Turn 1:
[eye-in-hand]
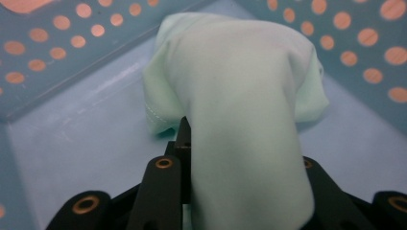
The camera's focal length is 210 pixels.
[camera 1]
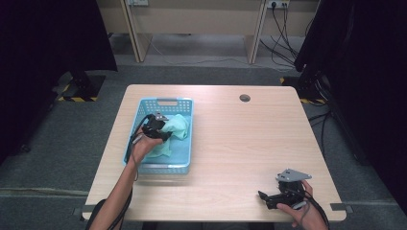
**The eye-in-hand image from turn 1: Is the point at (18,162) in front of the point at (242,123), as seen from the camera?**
no

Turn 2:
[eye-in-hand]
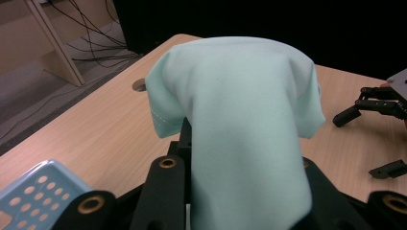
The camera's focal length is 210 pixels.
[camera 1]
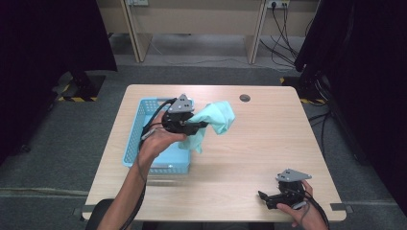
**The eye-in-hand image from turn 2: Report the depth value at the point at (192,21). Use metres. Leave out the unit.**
1.087

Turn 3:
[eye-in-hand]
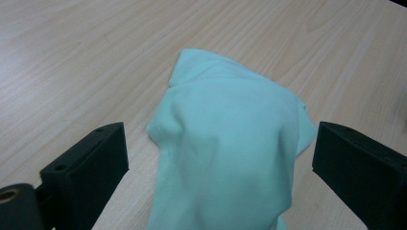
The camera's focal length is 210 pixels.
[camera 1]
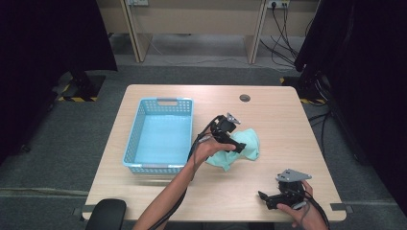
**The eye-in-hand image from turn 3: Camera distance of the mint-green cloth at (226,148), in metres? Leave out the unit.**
0.103

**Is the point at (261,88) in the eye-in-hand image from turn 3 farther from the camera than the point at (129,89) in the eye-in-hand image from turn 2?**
no

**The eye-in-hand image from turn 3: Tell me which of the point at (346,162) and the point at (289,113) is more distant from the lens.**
point at (289,113)

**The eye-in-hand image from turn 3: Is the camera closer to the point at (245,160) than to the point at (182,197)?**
yes

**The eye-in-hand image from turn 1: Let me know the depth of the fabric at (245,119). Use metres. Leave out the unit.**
0.064

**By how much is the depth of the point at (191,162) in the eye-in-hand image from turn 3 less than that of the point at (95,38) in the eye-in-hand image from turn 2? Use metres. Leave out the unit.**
2.113

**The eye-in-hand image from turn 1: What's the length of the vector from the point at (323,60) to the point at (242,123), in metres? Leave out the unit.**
0.099

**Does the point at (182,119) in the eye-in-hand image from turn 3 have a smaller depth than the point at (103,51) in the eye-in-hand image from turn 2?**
yes

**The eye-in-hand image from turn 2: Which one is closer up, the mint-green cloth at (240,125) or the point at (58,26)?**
mint-green cloth at (240,125)

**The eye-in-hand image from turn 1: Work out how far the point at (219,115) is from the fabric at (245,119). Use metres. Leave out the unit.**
0.009

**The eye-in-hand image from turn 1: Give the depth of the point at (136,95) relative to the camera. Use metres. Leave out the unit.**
0.144

